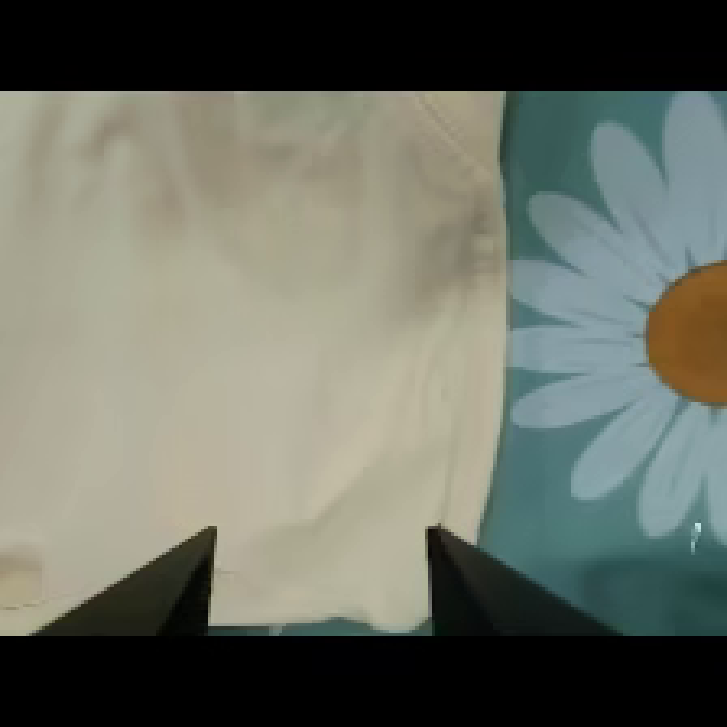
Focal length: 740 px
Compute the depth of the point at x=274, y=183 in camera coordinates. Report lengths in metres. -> about 0.231 m
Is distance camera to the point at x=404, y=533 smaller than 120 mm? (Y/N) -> N
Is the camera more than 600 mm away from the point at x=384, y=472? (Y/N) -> N
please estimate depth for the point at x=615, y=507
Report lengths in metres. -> about 0.218 m
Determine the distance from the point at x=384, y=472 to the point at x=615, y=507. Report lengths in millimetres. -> about 73 mm
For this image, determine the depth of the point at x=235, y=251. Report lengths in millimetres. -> about 247 mm
